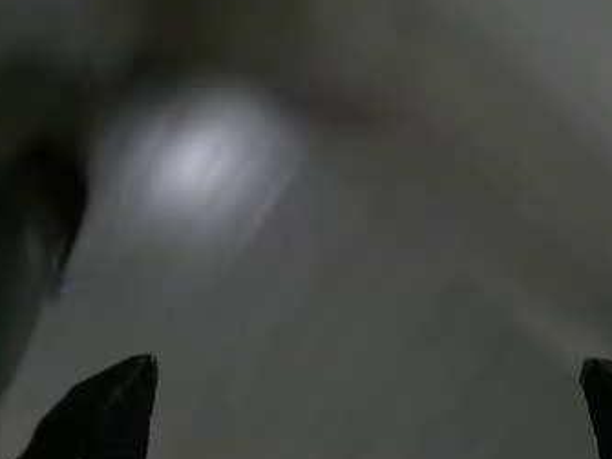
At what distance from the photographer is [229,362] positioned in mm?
642

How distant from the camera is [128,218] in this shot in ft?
1.956

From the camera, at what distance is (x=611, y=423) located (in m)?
0.095

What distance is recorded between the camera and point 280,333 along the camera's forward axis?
2.121 feet

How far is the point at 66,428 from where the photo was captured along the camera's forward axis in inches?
3.34

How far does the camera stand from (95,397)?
93 millimetres

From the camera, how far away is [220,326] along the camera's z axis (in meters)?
0.632

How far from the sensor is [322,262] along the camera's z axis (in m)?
0.618

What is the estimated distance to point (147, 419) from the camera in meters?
0.110
